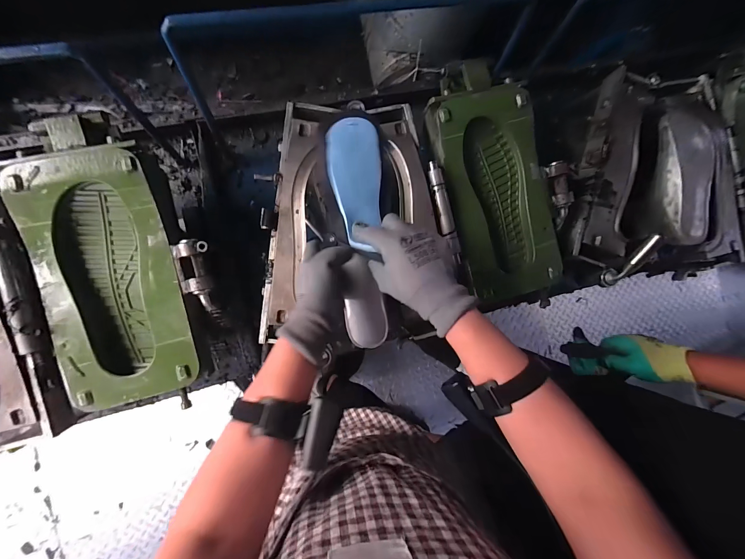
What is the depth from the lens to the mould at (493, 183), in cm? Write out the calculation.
Edge pixels: (464, 60), (519, 297)
Real size across the view: about 41.4 cm
Size in pixels = sqrt((519 - 464)^2 + (297 - 60)^2) = 243 px
Focal length: about 320 px
Distance = focal length * real size / size in pixels = 320 * 41.4 / 243 = 54.5 cm
